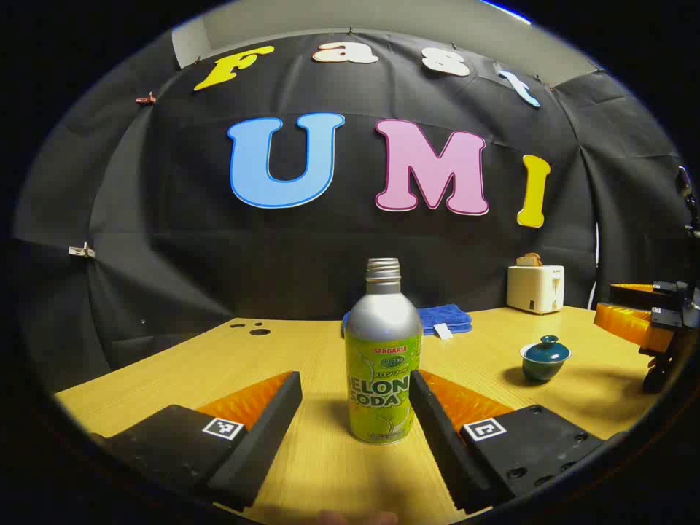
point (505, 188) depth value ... 59.4 centimetres.
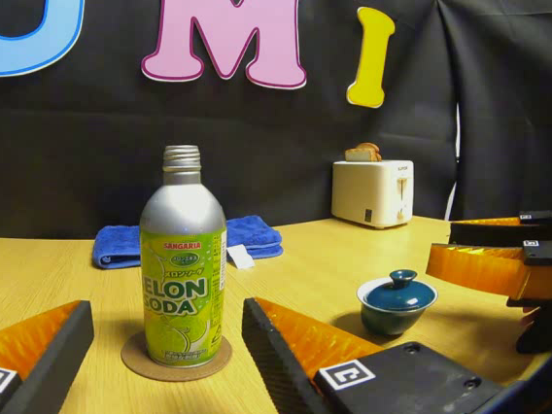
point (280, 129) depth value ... 63.4 centimetres.
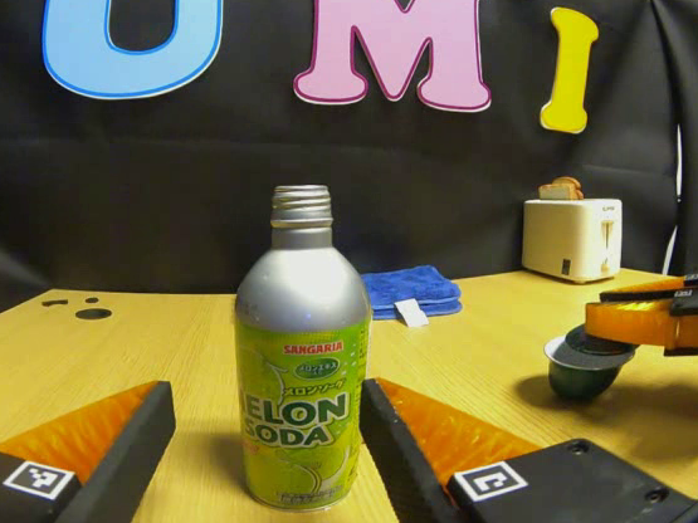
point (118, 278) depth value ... 55.4 centimetres.
